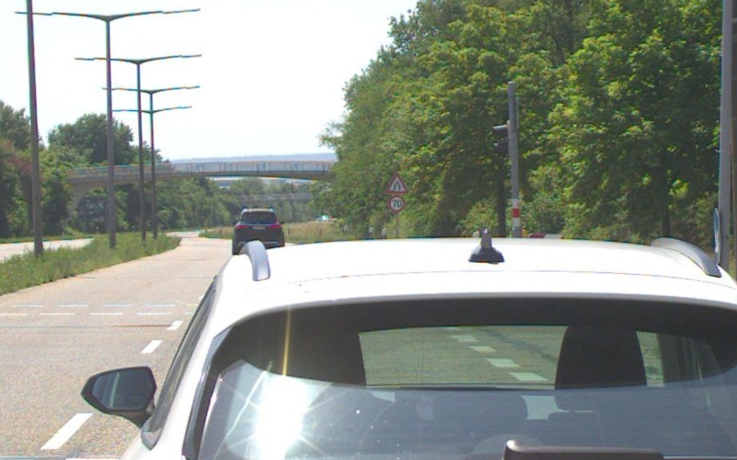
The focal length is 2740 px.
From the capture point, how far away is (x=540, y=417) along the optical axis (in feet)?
16.7

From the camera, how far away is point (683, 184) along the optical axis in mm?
64378

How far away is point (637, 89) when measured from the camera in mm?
66687

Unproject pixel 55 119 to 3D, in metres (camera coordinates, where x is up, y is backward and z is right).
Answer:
(2.80, -69.89, -7.98)

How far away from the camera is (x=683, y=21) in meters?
64.9

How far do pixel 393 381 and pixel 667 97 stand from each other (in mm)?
60919

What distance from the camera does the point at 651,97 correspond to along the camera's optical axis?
6518cm

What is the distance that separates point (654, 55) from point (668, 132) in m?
2.87

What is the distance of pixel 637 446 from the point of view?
4834mm

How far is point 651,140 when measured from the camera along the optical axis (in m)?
63.5

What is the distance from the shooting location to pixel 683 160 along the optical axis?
6454cm

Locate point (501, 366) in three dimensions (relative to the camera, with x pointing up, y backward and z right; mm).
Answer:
(-254, -5132, 249)

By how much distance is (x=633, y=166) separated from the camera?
65.3m

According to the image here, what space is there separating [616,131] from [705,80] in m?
2.38

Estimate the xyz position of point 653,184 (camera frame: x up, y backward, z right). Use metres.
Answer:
(1.11, -67.32, 7.00)
